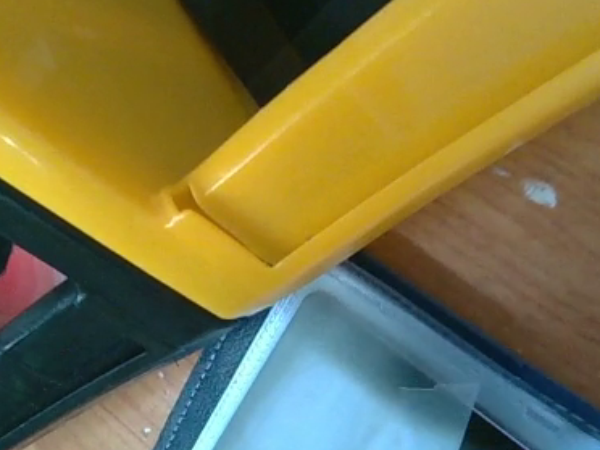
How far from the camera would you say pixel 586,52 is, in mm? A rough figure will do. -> 82
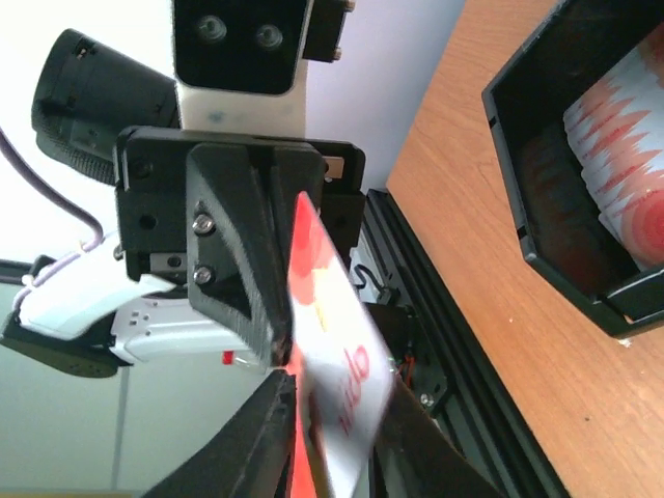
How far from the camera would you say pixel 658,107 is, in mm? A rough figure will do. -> 230
